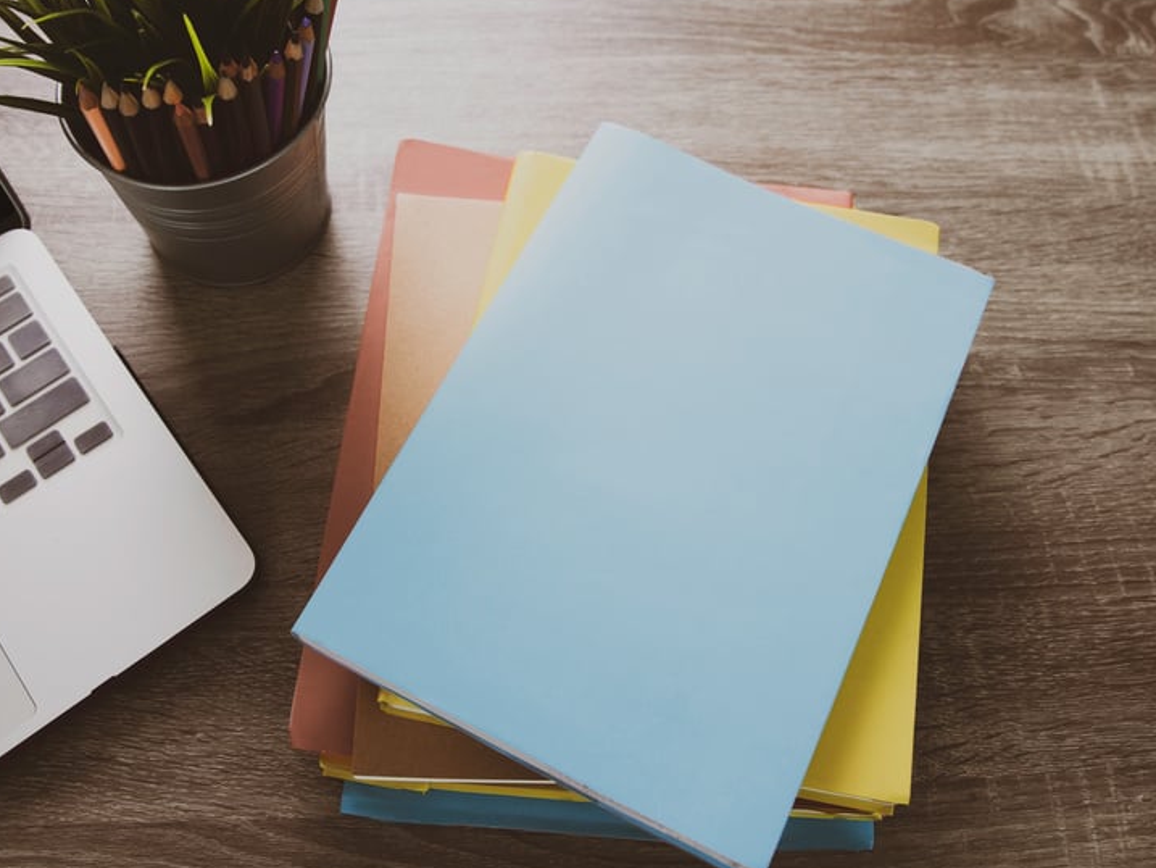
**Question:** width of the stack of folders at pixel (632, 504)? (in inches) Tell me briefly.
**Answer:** 9.4 inches, roughly.

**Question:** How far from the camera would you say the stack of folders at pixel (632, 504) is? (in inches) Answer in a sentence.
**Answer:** The camera is 20.8 inches from the stack of folders at pixel (632, 504).

